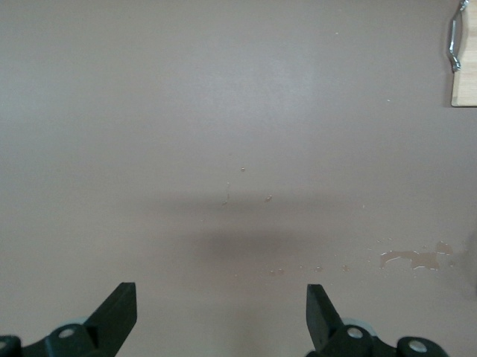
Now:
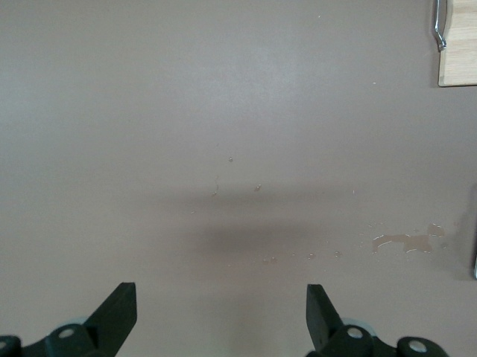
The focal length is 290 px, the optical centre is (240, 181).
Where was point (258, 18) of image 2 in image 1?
[277, 32]
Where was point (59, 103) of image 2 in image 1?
[74, 106]
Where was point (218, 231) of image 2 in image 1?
[226, 240]
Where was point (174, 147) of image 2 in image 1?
[186, 154]
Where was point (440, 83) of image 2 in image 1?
[453, 103]
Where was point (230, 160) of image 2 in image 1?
[242, 169]
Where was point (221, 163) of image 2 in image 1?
[233, 173]
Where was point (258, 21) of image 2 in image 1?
[276, 34]
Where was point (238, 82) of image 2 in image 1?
[254, 93]
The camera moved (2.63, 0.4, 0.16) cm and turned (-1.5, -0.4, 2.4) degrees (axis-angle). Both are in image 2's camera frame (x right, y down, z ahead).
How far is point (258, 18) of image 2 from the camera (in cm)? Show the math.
In image 1: (277, 32)
Lens distortion: small
With the camera's turn undone = (277, 32) rotated by (1.5, 0.4, -2.4) degrees = (273, 21)
Shift in x = 273 - 258 = 15 px
Pixels from centre = 273 - 240 = 33 px
Depth = (focal length * move right - pixels from centre * move ahead) / shift = (290 * 2.63 - 33 * 0.16) / 15 = (762.7 - 5.28) / 15 = 757.42 / 15 = 50.5 cm
